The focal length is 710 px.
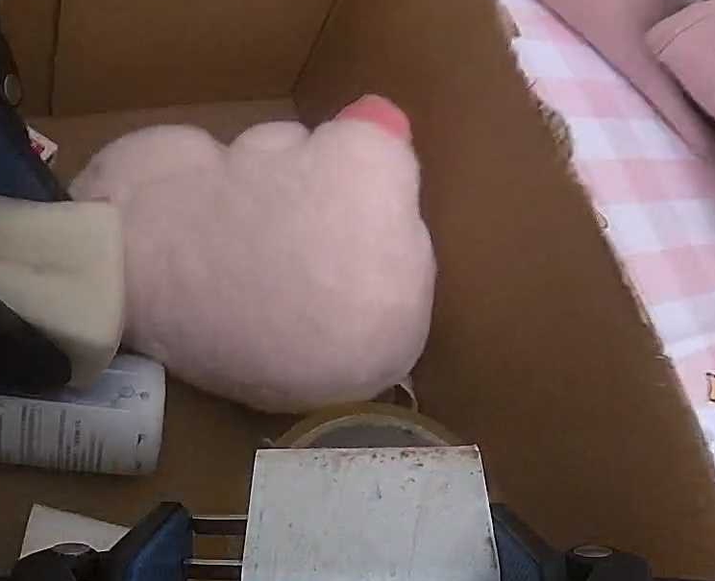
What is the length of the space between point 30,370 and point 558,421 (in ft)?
0.393

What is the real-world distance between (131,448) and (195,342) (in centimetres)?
3.2

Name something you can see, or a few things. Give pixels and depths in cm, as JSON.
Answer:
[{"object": "white charger", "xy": [367, 552], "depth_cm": 12.0}]

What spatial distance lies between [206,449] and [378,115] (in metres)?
0.107

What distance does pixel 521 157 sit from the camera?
0.166 m

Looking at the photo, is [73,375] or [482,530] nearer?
[482,530]

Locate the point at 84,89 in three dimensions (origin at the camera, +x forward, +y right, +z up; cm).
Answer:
(22.9, -9.3, 7.1)

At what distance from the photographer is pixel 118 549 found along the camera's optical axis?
104mm

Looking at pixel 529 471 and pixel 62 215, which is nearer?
pixel 62 215

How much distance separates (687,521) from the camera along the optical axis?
0.131 metres

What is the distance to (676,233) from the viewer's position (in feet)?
1.110

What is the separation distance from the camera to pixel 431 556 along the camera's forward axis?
0.392 ft

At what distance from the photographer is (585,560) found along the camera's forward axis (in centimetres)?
9.5

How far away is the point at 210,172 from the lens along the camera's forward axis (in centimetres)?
17.9

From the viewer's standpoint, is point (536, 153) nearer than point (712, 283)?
Yes

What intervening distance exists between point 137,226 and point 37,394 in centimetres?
4.9

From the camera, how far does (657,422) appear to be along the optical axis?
0.452 ft

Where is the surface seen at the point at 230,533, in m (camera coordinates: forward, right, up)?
(0.131, -0.024, -0.047)
